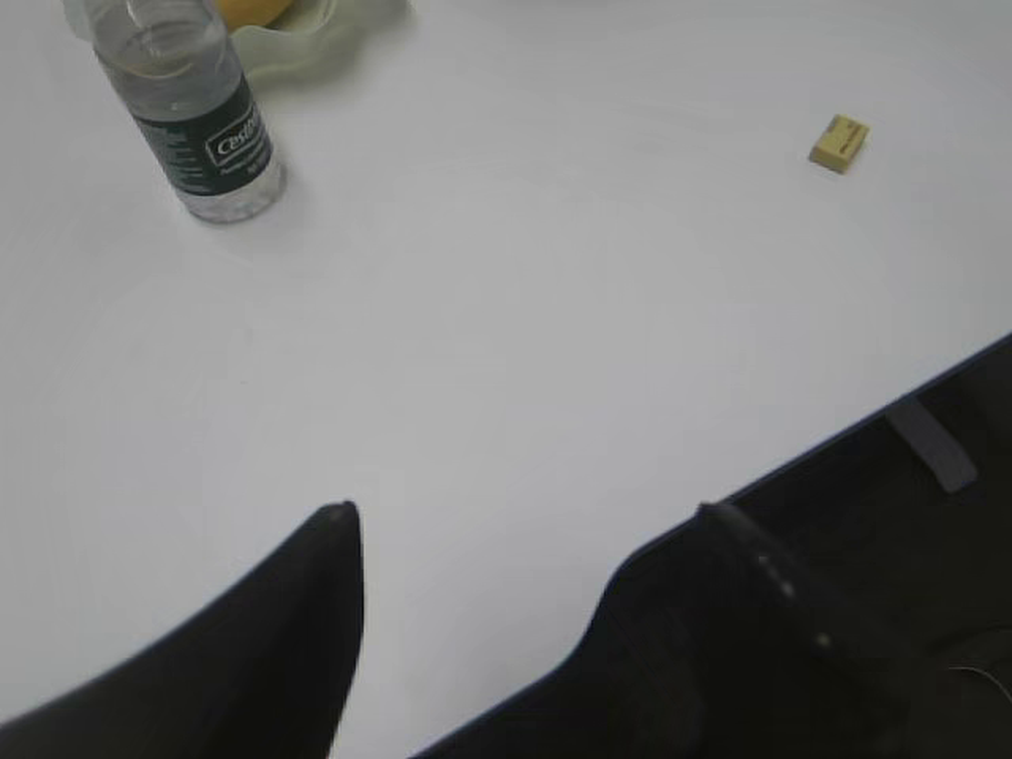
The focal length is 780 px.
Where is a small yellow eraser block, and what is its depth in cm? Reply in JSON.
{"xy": [842, 141], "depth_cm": 44.0}
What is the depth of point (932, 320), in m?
0.391
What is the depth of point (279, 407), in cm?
37.1
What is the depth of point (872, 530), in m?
1.056
